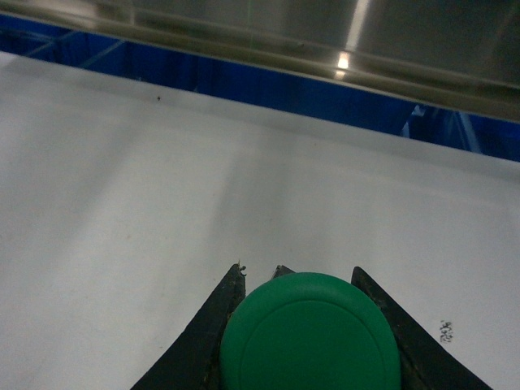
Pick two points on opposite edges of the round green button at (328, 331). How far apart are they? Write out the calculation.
True size ≈ 3.6 cm
Edge pixels: (225, 331), (391, 331)
Apparent size = 391 − 225 = 166 px
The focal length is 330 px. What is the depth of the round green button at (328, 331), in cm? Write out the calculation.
Depth = focal length × true size ÷ apparent size = 330 × 3.6 ÷ 166 = 7.2 cm
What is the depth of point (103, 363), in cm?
22.9
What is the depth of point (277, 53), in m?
0.316
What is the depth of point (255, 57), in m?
0.320
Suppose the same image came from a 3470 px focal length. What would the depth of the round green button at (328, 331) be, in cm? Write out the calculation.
Depth = focal length × true size ÷ apparent size = 3470 × 3.6 ÷ 166 = 75.3 cm
